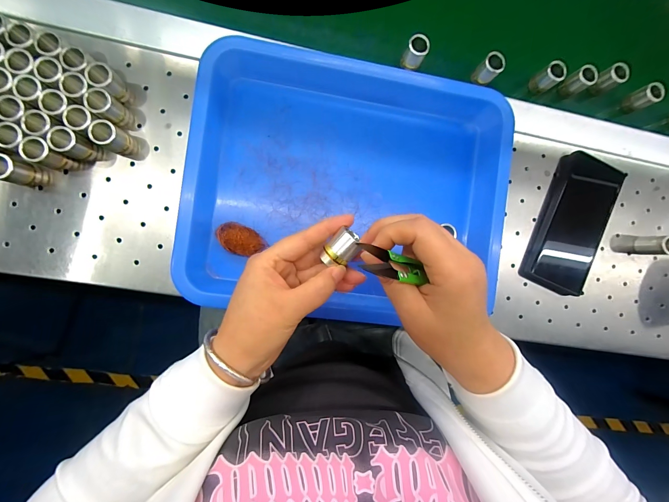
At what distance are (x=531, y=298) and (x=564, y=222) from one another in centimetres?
9.9

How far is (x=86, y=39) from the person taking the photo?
0.266 metres

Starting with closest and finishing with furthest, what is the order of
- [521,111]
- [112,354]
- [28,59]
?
[28,59] → [521,111] → [112,354]

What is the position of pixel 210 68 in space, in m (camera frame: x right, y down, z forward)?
(-0.118, -0.173, 0.268)

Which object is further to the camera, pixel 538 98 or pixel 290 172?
pixel 538 98

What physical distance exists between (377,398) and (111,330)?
3.243ft

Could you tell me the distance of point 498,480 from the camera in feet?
0.603

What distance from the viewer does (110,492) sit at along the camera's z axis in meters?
0.195

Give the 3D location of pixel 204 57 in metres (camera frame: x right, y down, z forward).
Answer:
(-0.124, -0.184, 0.268)

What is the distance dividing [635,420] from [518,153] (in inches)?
61.60

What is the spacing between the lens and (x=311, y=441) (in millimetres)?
196

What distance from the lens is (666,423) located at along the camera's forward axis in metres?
1.195

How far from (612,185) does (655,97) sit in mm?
124

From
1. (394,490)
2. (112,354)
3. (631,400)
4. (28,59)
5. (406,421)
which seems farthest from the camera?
(631,400)

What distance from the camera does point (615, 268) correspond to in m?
0.356

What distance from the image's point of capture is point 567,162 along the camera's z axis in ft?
1.125

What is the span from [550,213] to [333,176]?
10.49 inches

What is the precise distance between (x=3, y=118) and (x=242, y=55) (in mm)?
217

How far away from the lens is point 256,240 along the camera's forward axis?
0.954 feet

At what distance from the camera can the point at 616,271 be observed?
1.168ft

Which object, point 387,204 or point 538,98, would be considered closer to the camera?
point 387,204

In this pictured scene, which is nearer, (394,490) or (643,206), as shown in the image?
(394,490)

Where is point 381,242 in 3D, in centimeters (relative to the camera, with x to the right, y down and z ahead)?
(3.1, -0.5, 18.5)
